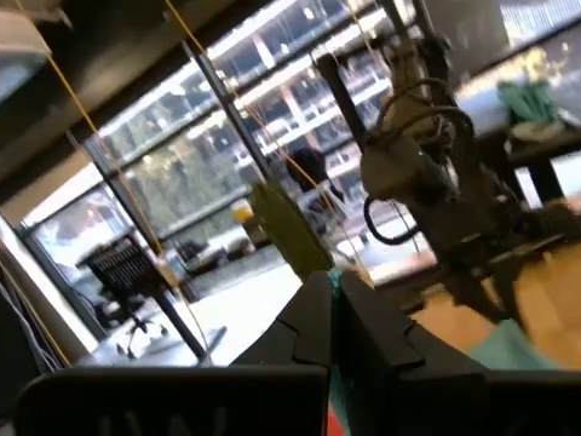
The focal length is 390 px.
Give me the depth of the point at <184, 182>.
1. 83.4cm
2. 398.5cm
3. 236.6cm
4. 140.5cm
2

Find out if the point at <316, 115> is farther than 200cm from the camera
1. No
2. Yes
2

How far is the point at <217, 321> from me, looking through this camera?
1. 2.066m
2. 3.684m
2

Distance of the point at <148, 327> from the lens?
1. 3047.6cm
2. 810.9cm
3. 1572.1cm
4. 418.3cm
4

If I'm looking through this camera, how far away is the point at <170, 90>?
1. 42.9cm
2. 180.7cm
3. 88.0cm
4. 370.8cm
4

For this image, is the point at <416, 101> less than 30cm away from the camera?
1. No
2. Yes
1

